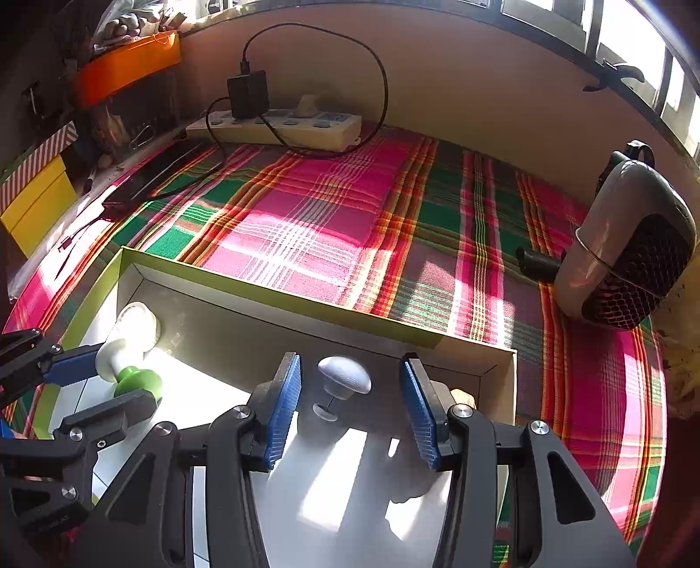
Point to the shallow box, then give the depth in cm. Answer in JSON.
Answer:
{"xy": [280, 302], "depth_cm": 12.4}

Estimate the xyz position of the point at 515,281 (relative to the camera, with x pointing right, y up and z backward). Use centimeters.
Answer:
(12.6, 0.9, -17.6)

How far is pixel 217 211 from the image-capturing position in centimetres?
20.4

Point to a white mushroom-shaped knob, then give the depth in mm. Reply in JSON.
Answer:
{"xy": [344, 379], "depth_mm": 108}

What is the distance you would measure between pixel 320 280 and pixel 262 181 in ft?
0.437

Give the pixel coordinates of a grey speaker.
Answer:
(630, 245)

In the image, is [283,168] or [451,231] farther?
[283,168]

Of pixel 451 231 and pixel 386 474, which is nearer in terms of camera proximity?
pixel 386 474

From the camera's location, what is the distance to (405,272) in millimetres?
173

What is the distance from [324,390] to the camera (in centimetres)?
12.5

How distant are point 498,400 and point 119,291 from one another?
236 millimetres

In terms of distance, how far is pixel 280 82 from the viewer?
31.6 centimetres

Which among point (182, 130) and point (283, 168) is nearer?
point (283, 168)

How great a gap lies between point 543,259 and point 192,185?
34.2 centimetres

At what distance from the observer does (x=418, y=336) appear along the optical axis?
4.52 inches

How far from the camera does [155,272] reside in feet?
0.474

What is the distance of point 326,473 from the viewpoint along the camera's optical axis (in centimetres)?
10.3

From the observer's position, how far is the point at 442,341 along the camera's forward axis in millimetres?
112

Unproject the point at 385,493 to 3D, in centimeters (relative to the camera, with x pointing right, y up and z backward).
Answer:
(1.7, -9.2, -9.8)

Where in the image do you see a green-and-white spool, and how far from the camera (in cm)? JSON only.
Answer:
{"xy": [127, 372], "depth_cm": 9.2}

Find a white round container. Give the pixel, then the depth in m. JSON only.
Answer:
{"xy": [139, 321], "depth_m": 0.121}

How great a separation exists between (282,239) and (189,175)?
0.176 metres
